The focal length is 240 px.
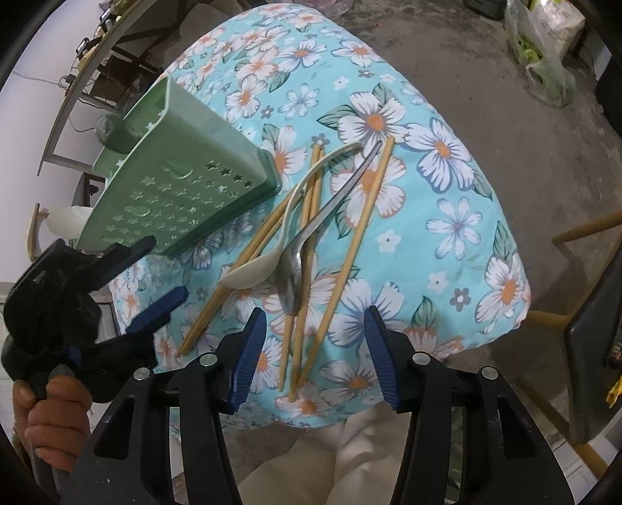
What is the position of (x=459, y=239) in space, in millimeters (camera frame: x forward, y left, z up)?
(166, -113, 13)

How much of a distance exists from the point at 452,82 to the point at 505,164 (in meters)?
0.377

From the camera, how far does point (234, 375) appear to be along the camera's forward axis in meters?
0.070

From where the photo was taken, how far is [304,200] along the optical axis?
8.24 inches

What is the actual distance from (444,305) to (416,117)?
0.166 metres

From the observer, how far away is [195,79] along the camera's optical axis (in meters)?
0.292

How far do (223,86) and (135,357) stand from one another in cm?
34.2

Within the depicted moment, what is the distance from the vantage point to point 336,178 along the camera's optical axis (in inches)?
7.91

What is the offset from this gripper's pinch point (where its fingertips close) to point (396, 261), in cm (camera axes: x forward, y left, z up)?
(5.1, -6.1, 3.1)

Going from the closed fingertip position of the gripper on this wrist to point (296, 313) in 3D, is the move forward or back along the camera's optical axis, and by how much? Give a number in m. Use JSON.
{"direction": "forward", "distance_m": 0.075}

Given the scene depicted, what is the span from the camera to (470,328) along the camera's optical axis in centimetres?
16.5

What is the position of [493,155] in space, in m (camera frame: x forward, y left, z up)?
(0.572, -0.571, 0.323)

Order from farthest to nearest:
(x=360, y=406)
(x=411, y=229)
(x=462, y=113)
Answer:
(x=462, y=113)
(x=360, y=406)
(x=411, y=229)

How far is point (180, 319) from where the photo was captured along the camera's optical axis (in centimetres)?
25.4

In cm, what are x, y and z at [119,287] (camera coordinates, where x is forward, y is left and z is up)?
(31.5, 35.4, -5.8)

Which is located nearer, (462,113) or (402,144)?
(402,144)

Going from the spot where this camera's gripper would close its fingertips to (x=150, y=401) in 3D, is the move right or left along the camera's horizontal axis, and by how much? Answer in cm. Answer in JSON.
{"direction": "left", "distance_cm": 5.4}

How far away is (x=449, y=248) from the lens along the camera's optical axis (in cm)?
16.8

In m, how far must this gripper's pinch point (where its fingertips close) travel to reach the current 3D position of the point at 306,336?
0.081

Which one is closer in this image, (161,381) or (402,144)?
(161,381)

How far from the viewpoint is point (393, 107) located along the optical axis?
18.4cm

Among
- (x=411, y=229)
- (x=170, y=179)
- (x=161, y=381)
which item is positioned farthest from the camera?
(x=411, y=229)

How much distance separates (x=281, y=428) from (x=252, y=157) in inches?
37.03

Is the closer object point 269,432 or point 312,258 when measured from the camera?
point 312,258

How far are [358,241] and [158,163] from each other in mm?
160

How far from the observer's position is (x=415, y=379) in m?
0.066

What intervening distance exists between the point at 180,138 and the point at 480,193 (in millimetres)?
226
